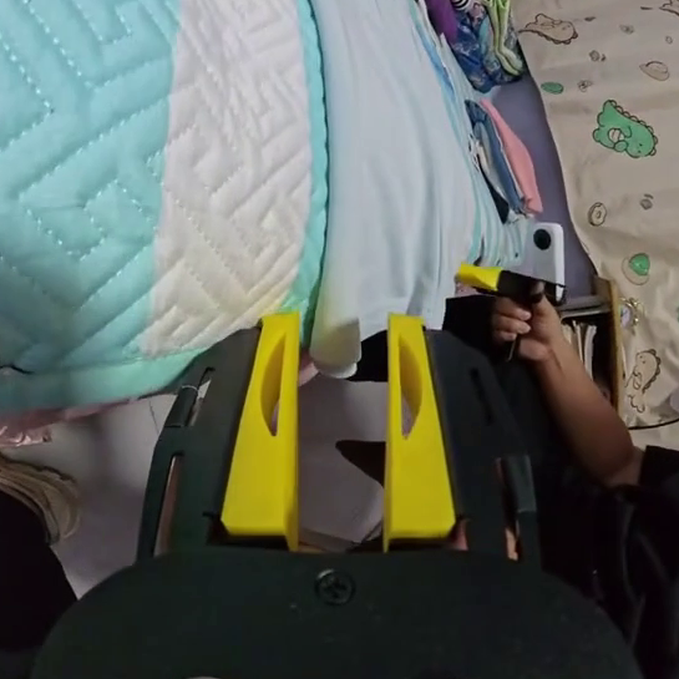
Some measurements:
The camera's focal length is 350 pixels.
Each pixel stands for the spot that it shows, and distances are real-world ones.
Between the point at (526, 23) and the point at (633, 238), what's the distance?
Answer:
1.096 meters
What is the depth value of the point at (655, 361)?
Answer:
1.143 meters
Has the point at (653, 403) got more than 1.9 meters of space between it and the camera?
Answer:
nope
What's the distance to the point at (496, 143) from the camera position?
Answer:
0.910 meters
